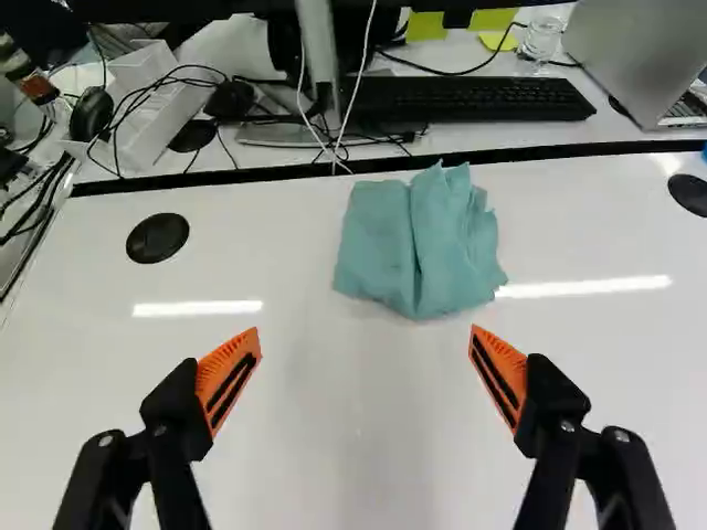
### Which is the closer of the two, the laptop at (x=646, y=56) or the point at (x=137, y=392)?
Of the laptop at (x=646, y=56) and the point at (x=137, y=392), the camera is closer to the point at (x=137, y=392).

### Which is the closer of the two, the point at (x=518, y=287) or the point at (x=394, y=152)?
Of the point at (x=518, y=287) and the point at (x=394, y=152), the camera is closer to the point at (x=518, y=287).

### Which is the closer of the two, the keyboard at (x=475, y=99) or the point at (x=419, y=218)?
Of the keyboard at (x=475, y=99) and the point at (x=419, y=218), the camera is closer to the point at (x=419, y=218).

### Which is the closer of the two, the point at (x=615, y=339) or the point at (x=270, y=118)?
Of the point at (x=615, y=339) and the point at (x=270, y=118), the camera is closer to the point at (x=615, y=339).

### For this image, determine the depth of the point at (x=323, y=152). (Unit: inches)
Along the camera's viewing axis, the point at (x=323, y=152) is 17.5 inches out.

